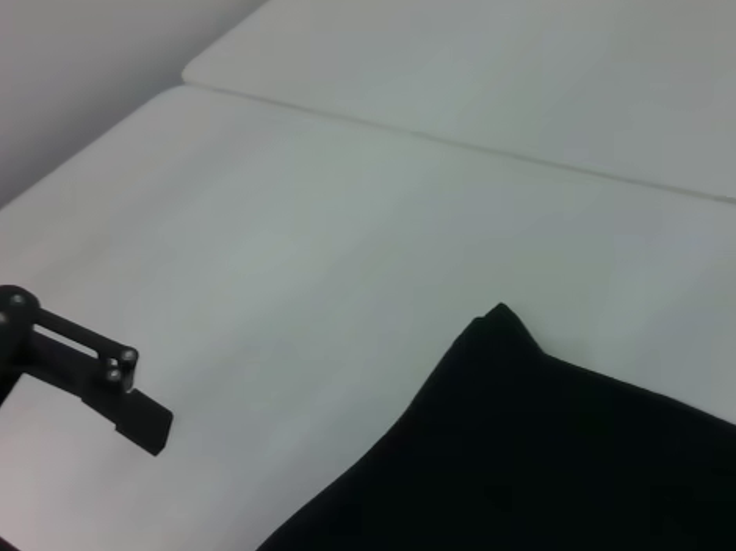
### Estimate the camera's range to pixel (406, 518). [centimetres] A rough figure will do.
39

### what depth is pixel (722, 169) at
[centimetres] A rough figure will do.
49

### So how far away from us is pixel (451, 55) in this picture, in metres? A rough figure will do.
0.70

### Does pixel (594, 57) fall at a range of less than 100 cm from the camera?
Yes.

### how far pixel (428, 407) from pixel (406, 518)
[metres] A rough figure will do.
0.06

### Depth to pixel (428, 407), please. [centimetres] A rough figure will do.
44

